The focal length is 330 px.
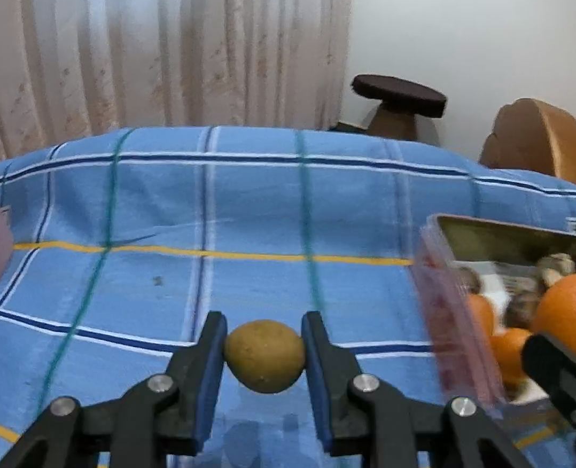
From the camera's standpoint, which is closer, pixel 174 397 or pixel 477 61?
pixel 174 397

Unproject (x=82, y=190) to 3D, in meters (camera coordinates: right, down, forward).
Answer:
(-0.175, -0.038, 0.238)

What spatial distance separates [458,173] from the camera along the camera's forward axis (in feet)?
0.861

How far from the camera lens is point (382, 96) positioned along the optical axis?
1.711 metres

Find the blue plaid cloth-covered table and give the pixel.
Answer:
(177, 216)

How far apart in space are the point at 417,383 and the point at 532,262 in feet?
0.629

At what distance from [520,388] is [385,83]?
2014 millimetres

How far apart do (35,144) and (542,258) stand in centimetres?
102.6

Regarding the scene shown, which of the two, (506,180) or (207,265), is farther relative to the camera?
(506,180)

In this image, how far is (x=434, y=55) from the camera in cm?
191.8

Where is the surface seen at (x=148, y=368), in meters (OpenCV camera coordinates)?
(-0.076, 0.074, 0.157)

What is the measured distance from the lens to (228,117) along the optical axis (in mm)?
1258

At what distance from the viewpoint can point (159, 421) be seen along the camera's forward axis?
6.5cm

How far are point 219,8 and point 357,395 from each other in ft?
4.215

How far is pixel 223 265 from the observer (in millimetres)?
226

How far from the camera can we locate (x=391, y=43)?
200.3 centimetres

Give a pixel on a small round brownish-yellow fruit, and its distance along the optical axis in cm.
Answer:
[266, 356], 9.8 cm

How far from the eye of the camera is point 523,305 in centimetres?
18.7

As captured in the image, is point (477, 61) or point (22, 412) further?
point (477, 61)
